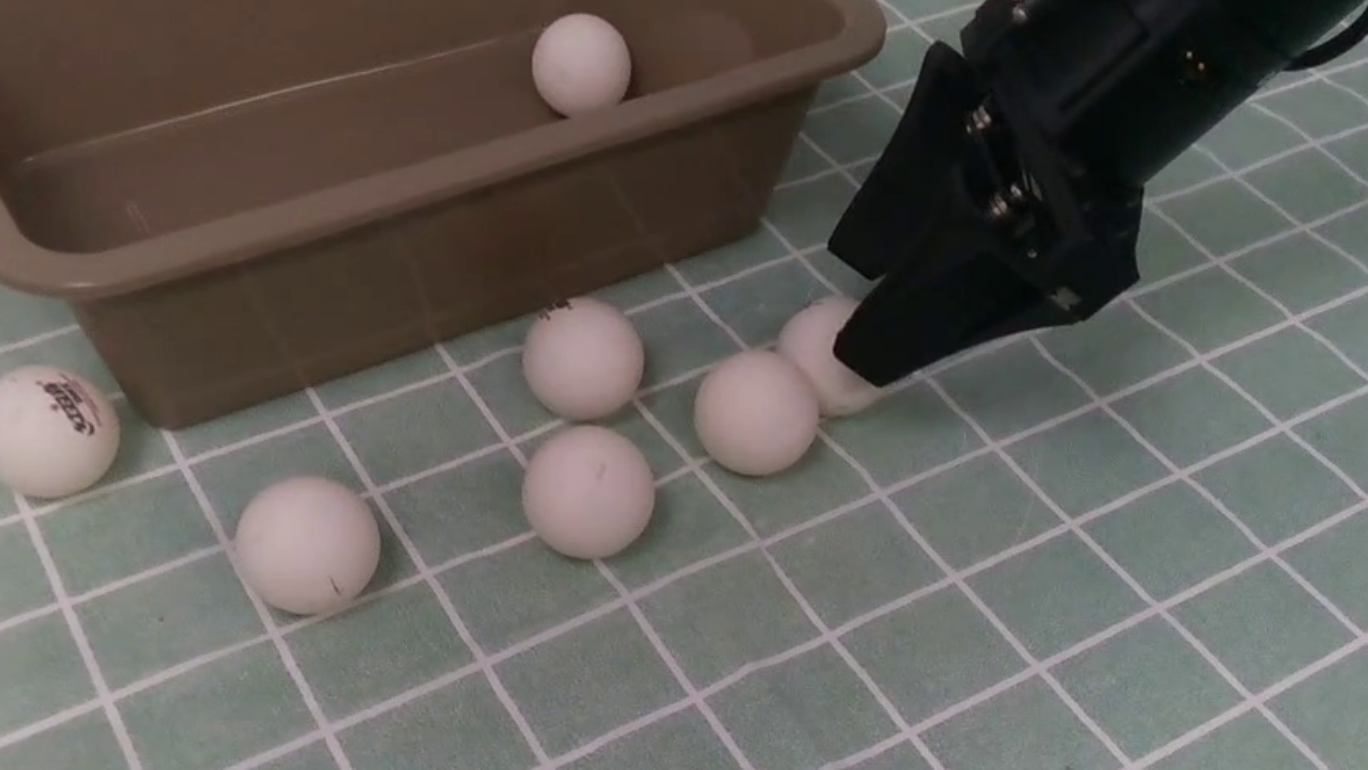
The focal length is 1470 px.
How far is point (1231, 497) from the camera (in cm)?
49.8
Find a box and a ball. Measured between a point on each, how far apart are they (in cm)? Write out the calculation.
Box: pixel (249, 154), depth ≈ 58.6 cm
Ball: pixel (46, 416), depth ≈ 43.2 cm
Difference in the image plane ≈ 11.6 cm
Depth difference = 58.6 - 43.2 = 15.4 cm
Distance = √(difference in the image plane² + depth difference²) = √(11.6² + 15.4²) = 19.3 cm
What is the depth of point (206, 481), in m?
0.47
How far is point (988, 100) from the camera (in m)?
0.41
